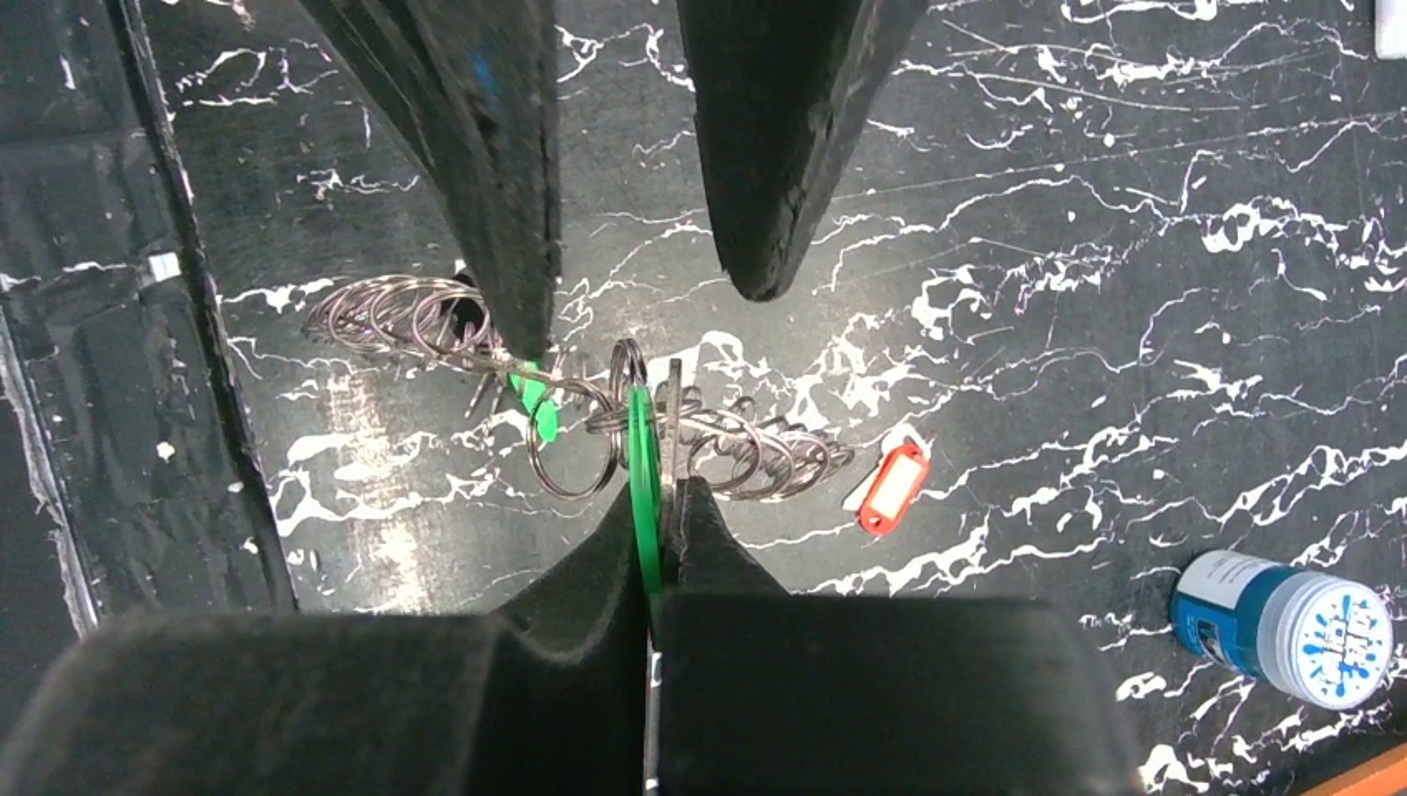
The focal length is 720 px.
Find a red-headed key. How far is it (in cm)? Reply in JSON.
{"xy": [901, 476], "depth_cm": 36.2}
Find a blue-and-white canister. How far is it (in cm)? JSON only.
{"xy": [1291, 622], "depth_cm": 34.8}
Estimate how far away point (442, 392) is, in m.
0.31
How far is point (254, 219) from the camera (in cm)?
29.3
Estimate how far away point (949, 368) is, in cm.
37.0
